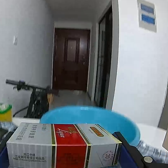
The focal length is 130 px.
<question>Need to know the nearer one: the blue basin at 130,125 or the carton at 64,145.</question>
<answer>carton</answer>
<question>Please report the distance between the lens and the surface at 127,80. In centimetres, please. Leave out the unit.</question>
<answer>168.9</answer>
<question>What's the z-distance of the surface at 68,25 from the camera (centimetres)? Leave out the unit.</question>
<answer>399.8</answer>
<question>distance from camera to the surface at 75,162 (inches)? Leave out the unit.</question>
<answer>3.1</answer>
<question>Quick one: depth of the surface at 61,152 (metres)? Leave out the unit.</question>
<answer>0.077</answer>
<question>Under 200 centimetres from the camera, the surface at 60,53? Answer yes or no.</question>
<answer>No.</answer>
